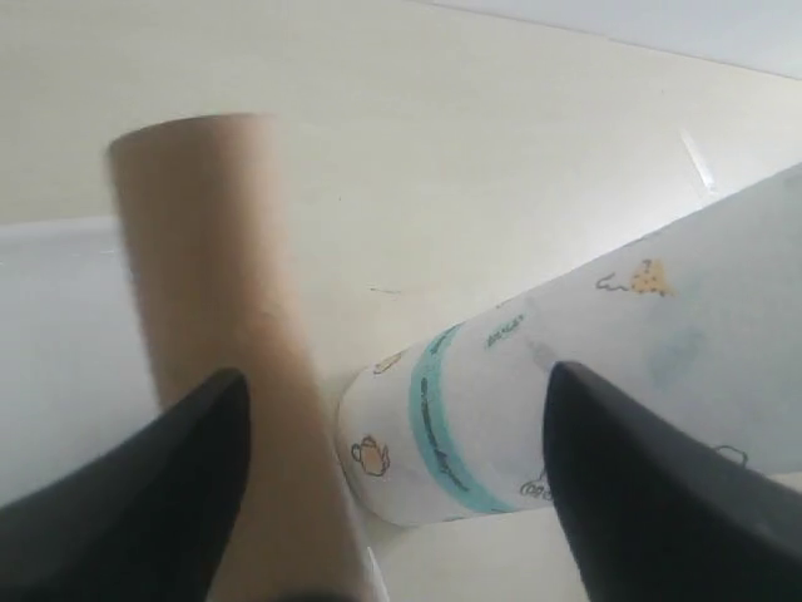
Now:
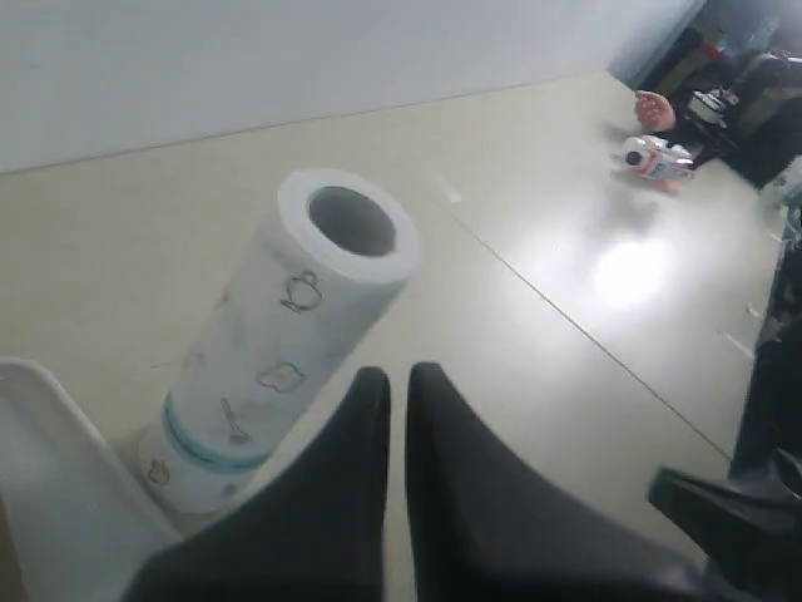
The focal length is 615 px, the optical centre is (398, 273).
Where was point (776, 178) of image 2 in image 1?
out of view
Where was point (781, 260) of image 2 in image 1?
out of view
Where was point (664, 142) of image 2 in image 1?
out of view
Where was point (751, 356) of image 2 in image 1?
out of view
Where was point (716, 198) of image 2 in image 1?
out of view
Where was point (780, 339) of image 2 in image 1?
out of view
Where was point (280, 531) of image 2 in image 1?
on the gripper
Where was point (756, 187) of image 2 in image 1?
out of view
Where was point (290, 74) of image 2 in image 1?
out of view
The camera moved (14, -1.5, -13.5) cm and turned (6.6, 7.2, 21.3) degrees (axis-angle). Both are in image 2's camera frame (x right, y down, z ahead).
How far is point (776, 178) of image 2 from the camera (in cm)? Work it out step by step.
Same point in image 1: out of view, so can't triangulate
Depth by eye ≈ 164.7 cm
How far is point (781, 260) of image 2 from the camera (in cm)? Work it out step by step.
Same point in image 1: out of view, so can't triangulate
Depth by eye ≈ 133.7 cm
